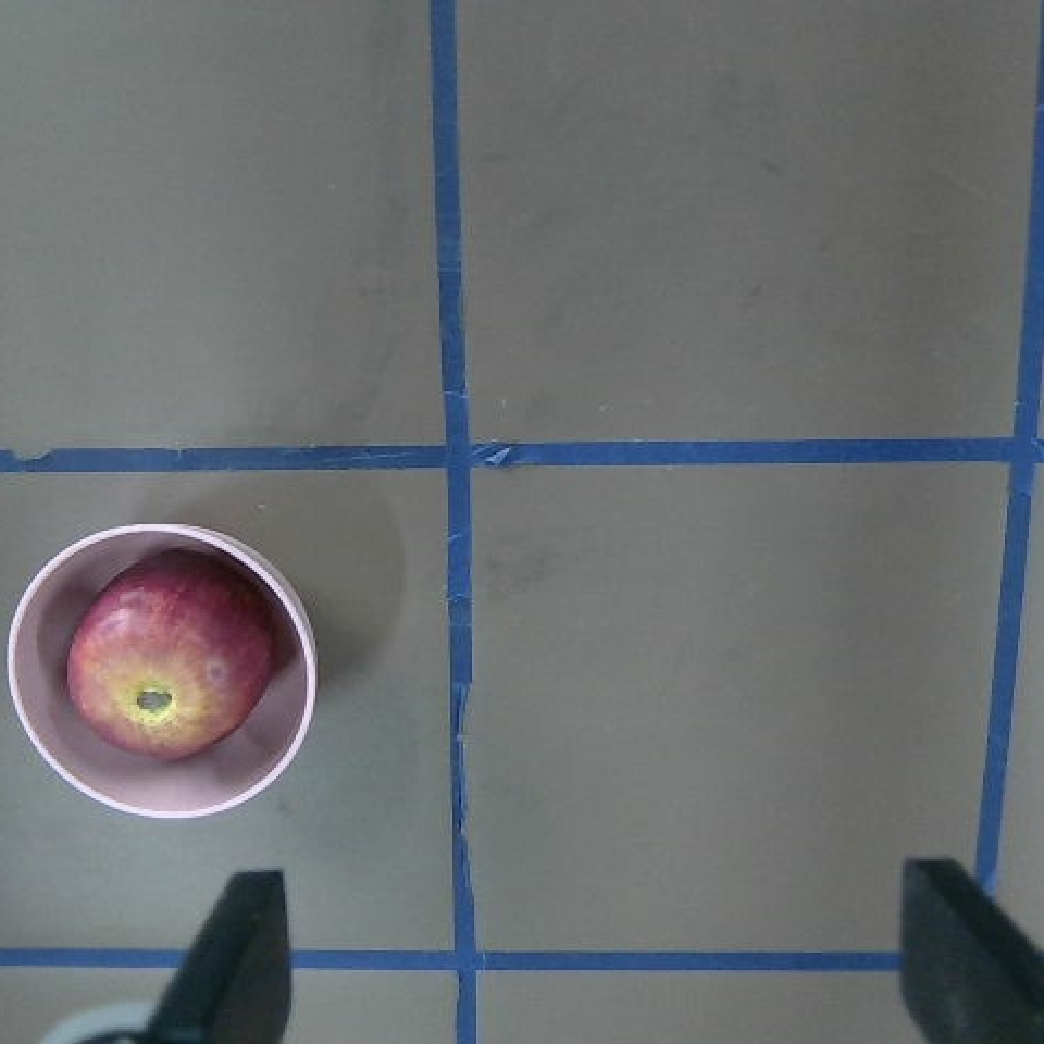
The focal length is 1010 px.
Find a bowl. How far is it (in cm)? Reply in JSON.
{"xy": [140, 784], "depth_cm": 40.8}
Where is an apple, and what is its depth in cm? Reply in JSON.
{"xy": [172, 651], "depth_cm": 37.1}
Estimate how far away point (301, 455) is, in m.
0.424
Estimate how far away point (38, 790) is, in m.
0.458
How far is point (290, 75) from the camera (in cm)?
39.3
